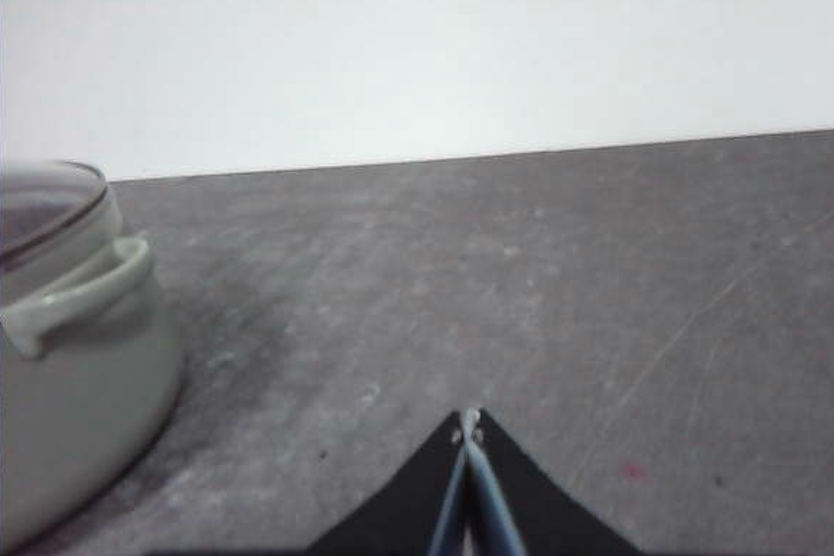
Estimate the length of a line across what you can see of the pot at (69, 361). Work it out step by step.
Actual span ≈ 18.4 cm
Edge pixels: (90, 166), (90, 497)
Span in the image = 497 - 166 = 331 px
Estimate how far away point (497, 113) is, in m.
0.765
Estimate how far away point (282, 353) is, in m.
0.445
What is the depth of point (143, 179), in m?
0.889
